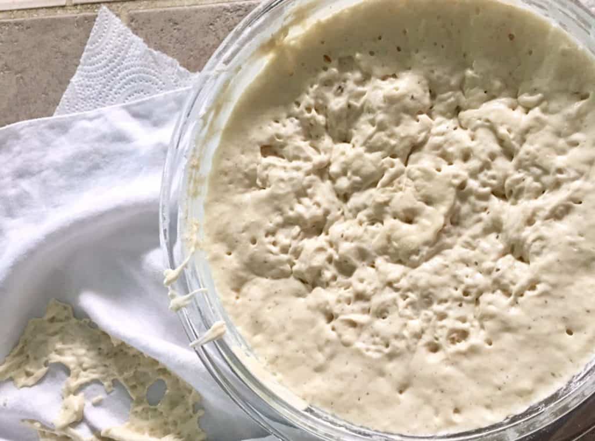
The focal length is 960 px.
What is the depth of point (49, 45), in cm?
63.2
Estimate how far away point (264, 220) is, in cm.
54.5
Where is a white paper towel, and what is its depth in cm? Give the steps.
Location: (119, 70)
Edges: (71, 79), (175, 60)
Span in pixels = sqrt((175 - 71)**2 + (79 - 60)**2) = 106 px
True span ~ 6.8 cm
Depth = focal length * true span / span in pixels = 960 * 6.8 / 106 = 61.6 cm
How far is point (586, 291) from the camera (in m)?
0.512
